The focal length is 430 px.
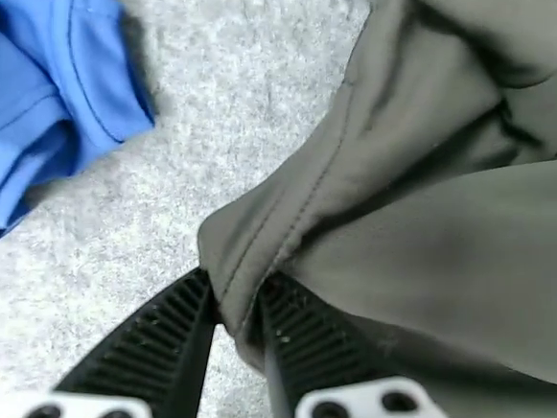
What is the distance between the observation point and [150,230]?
0.198 metres

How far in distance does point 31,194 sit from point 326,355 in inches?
6.28

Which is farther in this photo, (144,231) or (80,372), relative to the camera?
(144,231)

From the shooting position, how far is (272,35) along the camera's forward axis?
175 millimetres

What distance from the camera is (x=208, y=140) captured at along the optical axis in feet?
0.613

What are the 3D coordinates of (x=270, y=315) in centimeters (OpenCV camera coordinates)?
(-0.2, 2.6, 10.6)

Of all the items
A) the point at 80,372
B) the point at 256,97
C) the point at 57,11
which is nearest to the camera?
the point at 80,372

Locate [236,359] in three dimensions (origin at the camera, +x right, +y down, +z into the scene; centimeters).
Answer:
(-2.1, 7.5, 22.0)

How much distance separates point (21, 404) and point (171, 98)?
0.440ft

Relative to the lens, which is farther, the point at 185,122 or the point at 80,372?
the point at 185,122

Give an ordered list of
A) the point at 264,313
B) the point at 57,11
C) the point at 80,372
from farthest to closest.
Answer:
the point at 57,11 > the point at 264,313 > the point at 80,372

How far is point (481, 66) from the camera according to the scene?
15.9cm

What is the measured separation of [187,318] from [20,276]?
0.143m

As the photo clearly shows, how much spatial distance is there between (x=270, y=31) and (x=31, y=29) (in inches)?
3.53

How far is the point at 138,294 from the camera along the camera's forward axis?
0.685 ft

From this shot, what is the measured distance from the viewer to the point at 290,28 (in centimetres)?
17.4

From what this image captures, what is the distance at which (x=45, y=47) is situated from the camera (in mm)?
152

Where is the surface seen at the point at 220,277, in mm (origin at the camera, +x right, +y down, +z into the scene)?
(-16, 19, 122)

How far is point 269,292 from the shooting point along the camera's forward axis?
0.380 ft

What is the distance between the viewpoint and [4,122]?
142 mm

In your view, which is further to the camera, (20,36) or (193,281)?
(20,36)
